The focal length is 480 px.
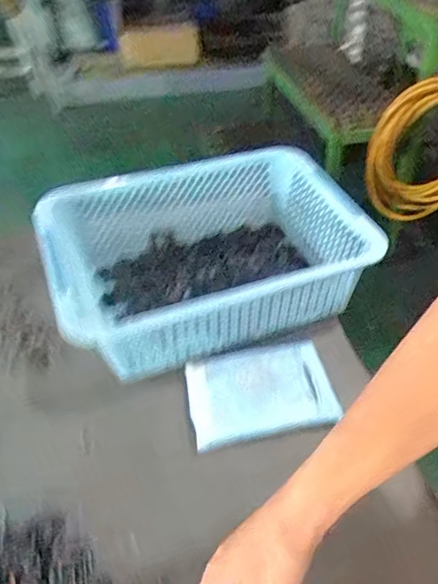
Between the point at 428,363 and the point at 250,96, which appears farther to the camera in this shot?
the point at 250,96

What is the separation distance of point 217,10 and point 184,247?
2.23 m

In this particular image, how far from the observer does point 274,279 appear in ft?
1.80

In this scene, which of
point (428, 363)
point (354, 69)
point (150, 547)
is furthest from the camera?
point (354, 69)

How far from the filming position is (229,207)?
793 millimetres

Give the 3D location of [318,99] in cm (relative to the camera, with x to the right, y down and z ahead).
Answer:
(51.8, -97.4, 255.9)

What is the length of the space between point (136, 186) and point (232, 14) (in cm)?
223.6

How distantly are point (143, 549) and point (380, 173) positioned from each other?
130.6cm

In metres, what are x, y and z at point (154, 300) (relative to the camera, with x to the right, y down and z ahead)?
(-0.089, 0.015, 0.706)

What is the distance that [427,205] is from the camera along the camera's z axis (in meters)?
1.57

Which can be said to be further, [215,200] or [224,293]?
[215,200]

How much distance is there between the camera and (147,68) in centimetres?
272.3

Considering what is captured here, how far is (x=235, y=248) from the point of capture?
78.3 centimetres

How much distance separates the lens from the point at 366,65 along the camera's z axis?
253.3 cm

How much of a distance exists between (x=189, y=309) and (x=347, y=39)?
228.3cm

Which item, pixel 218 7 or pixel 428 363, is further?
pixel 218 7

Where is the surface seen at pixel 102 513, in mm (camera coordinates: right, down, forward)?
(-115, 221, 473)

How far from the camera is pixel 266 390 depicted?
0.54 meters

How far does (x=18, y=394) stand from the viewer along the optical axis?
2.058ft

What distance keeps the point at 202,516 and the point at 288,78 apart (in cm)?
248.5

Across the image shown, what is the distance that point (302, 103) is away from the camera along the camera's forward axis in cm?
267.4

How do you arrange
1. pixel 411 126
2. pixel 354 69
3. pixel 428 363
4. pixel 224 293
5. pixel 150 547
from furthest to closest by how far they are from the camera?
pixel 354 69 > pixel 411 126 > pixel 224 293 > pixel 150 547 > pixel 428 363
